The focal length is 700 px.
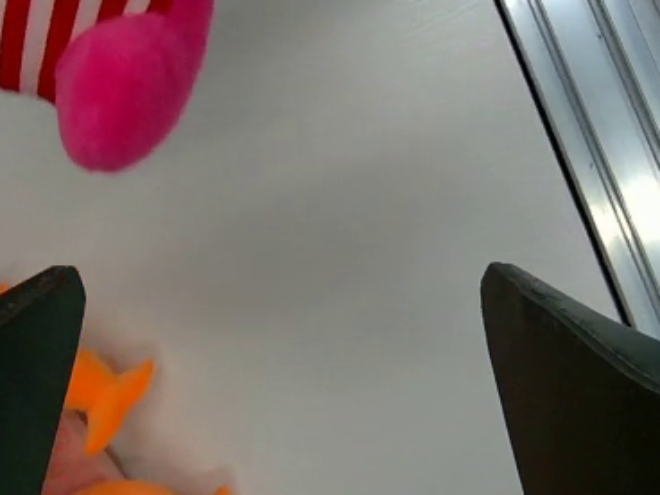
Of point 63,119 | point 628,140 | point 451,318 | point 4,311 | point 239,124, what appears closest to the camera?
point 4,311

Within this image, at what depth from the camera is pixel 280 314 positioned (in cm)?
45.9

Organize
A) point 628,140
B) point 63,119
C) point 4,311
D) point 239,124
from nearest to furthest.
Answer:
point 4,311 → point 63,119 → point 628,140 → point 239,124

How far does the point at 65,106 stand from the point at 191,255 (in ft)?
0.973

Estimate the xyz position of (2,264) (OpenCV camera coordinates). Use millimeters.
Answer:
(-250, 13, 517)

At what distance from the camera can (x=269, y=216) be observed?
457 millimetres

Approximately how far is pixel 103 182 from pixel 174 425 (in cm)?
17.8

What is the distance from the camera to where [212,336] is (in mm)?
473

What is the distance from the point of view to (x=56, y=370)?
0.131 meters

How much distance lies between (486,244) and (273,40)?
0.615ft

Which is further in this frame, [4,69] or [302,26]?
[302,26]

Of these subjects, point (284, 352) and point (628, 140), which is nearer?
point (628, 140)

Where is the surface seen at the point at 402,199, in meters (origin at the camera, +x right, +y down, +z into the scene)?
(0.044, -0.030, 0.432)

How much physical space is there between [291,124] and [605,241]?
0.652ft

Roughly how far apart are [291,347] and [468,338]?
11.2 cm

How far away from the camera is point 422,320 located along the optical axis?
0.433 metres

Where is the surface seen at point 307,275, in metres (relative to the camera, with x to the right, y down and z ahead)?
(-0.015, 0.017, 0.452)

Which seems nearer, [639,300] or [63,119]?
[63,119]

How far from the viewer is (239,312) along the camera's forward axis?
1.530 ft

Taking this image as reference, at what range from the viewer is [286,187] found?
452 mm

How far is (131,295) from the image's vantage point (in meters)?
0.488

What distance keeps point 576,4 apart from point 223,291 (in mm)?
279

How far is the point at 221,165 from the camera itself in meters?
0.464
